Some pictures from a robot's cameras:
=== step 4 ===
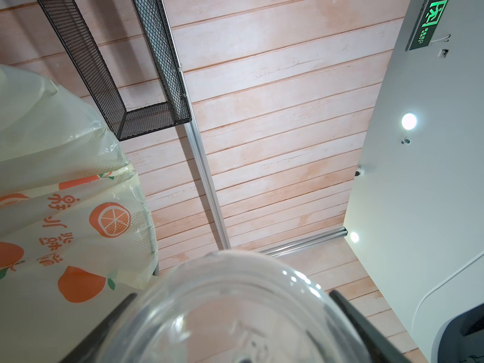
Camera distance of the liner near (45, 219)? 25.3 cm.
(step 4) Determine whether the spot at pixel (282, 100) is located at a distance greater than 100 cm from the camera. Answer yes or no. No.
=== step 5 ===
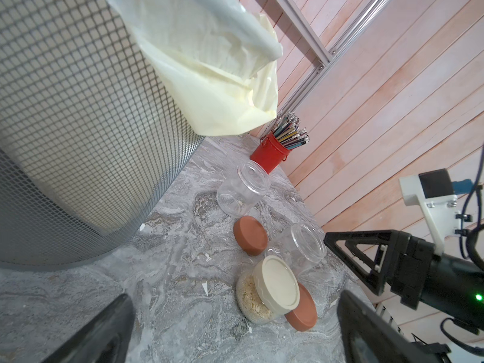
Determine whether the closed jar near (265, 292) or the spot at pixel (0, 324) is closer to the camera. The spot at pixel (0, 324).
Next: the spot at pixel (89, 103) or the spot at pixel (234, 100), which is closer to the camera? The spot at pixel (89, 103).
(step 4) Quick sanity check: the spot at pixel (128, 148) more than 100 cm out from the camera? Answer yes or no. No.
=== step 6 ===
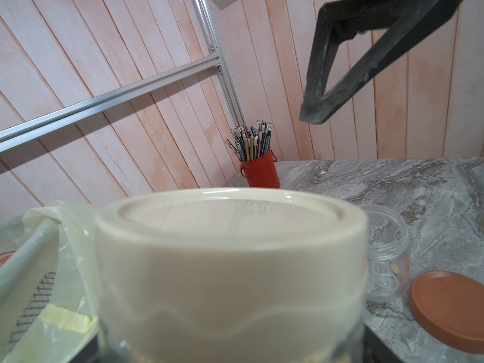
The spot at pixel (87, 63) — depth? 45.8 cm.
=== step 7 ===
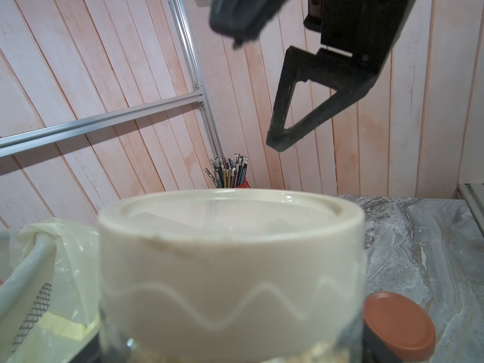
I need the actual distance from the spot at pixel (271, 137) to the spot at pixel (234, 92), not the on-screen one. 59.9 cm.
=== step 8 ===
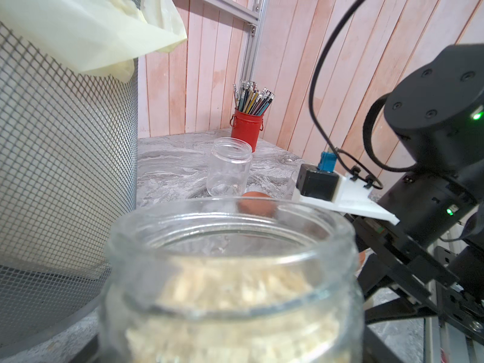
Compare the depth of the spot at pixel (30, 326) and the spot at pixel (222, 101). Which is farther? The spot at pixel (222, 101).
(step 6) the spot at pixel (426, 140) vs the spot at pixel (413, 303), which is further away The spot at pixel (426, 140).
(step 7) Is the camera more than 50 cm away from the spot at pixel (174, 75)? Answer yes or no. Yes.
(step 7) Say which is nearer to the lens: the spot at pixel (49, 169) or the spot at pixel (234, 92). The spot at pixel (49, 169).
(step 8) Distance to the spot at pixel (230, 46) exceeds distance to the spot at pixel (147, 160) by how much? 27.0 cm.
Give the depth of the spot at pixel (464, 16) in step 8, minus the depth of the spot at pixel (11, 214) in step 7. 11.1 cm.
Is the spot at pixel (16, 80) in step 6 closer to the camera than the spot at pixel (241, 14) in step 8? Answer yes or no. Yes.
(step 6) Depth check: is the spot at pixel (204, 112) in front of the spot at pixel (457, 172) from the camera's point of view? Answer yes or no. No.
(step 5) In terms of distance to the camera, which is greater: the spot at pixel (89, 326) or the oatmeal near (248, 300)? The oatmeal near (248, 300).
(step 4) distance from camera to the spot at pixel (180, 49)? 41.5 cm.
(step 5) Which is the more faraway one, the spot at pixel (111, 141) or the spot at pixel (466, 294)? The spot at pixel (466, 294).
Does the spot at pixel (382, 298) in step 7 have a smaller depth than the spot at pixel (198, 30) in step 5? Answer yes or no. No.
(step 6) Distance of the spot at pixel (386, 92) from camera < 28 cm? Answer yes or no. No.
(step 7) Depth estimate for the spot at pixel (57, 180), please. 44.2 cm.
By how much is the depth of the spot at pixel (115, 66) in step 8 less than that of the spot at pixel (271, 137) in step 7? 6.0 cm.
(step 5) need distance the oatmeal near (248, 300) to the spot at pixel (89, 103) 30.5 cm.
